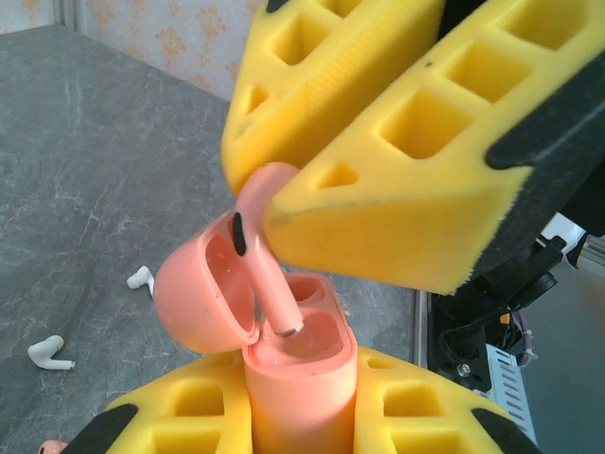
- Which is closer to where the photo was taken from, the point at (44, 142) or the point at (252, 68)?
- The point at (252, 68) is in front.
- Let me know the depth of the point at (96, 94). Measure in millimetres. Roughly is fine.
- That's 540 millimetres.
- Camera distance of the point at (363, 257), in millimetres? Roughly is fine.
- It's 64 millimetres away.
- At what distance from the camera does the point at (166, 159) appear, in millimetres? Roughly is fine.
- Roughly 489 millimetres.
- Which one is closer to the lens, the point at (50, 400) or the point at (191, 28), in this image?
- The point at (50, 400).
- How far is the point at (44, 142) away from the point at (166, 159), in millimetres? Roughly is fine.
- Looks like 138 millimetres.
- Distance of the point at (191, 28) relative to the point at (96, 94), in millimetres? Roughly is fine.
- approx 223 millimetres
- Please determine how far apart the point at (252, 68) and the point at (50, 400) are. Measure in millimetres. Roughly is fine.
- About 291 millimetres apart.
